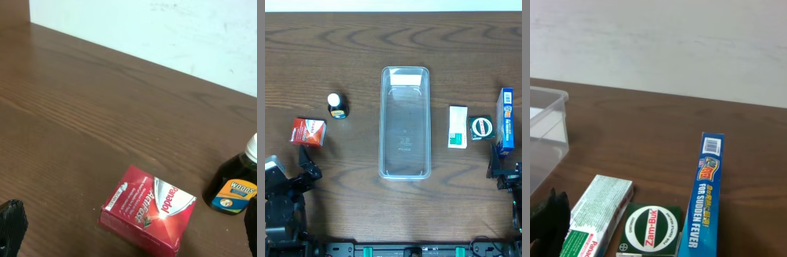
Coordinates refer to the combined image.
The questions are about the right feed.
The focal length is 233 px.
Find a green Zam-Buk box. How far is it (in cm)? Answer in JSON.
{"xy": [651, 228], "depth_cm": 24.7}
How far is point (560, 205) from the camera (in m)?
0.09
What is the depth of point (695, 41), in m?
0.55
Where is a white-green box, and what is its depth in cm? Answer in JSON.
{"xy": [597, 219], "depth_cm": 24.9}
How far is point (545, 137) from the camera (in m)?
0.31
